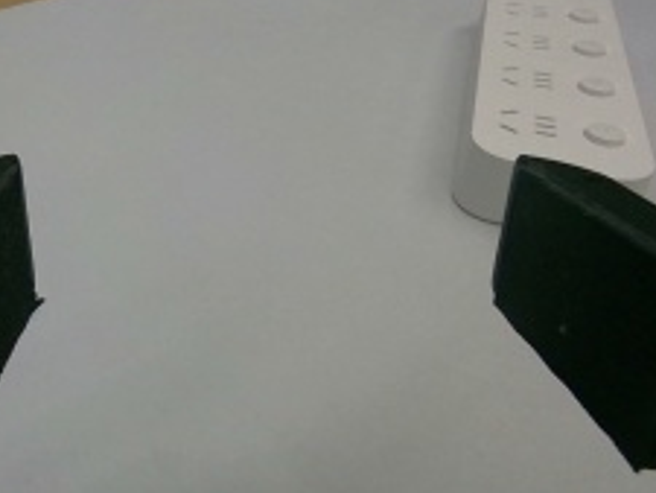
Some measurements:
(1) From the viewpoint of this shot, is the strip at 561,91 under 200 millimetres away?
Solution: No.
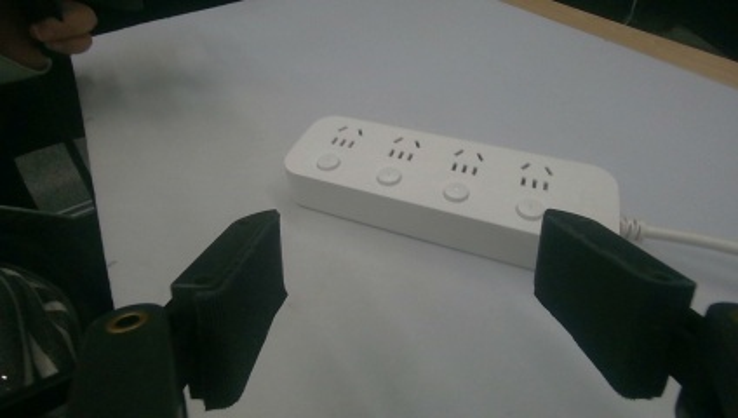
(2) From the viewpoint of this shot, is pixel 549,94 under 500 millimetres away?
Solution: Yes.
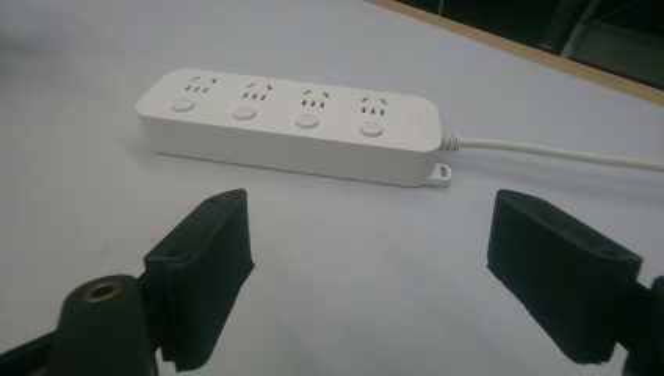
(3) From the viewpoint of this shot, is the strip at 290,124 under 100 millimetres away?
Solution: No.
